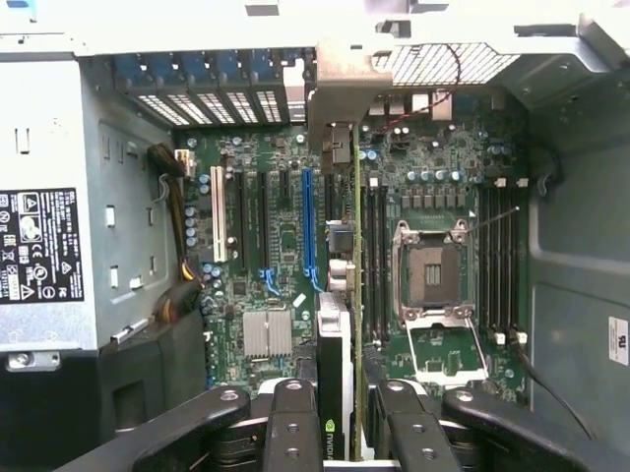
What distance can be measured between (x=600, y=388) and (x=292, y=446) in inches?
11.89

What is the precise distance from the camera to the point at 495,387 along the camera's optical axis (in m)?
0.37

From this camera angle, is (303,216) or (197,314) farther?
(303,216)

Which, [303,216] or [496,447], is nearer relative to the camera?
[496,447]

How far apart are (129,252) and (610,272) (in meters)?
0.34

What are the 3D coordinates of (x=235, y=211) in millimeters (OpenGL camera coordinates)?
(-73, 27, -361)

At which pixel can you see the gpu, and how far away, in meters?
(334,340), 0.129 meters

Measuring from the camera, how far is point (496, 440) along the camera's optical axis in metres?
0.09

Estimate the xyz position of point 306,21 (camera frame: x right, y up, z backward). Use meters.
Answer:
(-0.004, 0.118, -0.207)

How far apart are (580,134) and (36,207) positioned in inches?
14.71

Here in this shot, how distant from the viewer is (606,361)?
0.27 m

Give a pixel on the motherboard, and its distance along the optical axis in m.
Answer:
[285, 247], 0.363 m

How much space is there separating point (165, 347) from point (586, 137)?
0.34 m

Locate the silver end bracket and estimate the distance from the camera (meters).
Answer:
(340, 94), 0.117 meters

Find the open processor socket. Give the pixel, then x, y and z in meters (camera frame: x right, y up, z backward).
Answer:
(432, 270), at (0.112, -0.028, -0.365)

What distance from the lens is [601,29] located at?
8.39 inches

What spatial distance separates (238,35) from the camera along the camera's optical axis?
0.679 feet

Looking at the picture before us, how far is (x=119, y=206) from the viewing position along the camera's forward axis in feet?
0.84

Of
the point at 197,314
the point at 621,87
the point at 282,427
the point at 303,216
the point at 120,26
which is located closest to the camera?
the point at 282,427

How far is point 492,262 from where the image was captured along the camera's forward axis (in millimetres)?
362

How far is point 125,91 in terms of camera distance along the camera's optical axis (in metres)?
0.25
